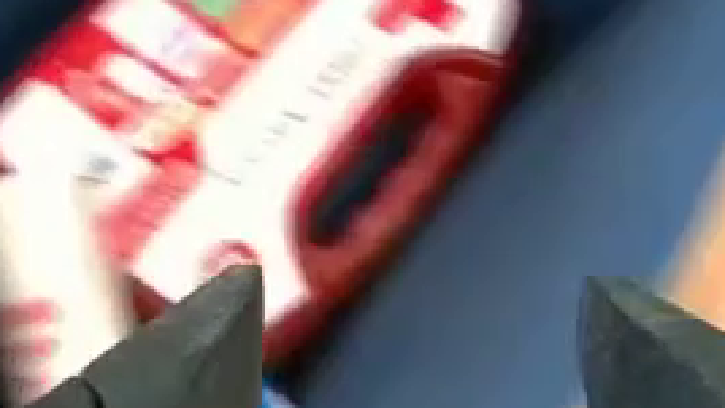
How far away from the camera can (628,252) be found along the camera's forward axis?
0.806 ft

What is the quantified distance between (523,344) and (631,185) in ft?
0.209

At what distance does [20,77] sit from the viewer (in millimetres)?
384

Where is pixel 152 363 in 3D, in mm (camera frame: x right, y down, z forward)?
(-19, 14, 78)

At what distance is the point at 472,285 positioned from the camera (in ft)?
1.062

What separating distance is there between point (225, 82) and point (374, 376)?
0.497 ft

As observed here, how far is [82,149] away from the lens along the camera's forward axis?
0.380 metres

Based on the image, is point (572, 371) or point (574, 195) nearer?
point (572, 371)

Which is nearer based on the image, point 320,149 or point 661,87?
point 661,87

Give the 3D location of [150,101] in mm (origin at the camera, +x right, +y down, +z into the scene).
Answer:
(-95, -46, 390)

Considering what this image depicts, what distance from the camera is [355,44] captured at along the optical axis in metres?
0.416

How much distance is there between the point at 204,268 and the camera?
375 mm

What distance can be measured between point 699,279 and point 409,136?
208 mm

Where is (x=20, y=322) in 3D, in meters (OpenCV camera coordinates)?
(-0.126, 0.044, 0.324)

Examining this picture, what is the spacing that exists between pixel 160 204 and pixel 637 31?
21.8 cm

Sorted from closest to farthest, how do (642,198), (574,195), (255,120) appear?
(642,198)
(574,195)
(255,120)

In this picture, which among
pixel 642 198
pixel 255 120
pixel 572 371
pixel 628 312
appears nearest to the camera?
pixel 628 312

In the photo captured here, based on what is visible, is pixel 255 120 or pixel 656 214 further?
pixel 255 120

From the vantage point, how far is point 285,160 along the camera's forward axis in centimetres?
39.4

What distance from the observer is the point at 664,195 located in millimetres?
252

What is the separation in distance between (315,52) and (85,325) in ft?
0.538

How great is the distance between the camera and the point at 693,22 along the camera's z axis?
321 mm

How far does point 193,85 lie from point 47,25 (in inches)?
3.35
